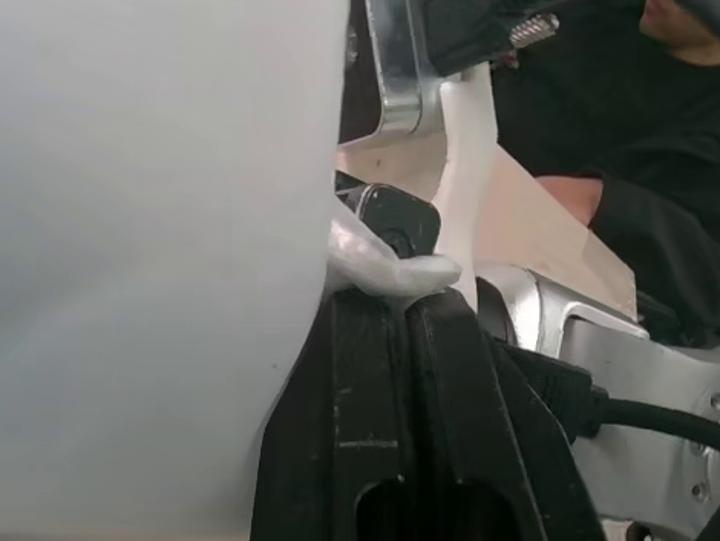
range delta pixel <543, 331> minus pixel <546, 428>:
4.0 inches
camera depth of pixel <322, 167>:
2.6 inches
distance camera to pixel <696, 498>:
6.7 inches
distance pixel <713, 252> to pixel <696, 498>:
27.6 inches
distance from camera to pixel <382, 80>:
4.4 inches
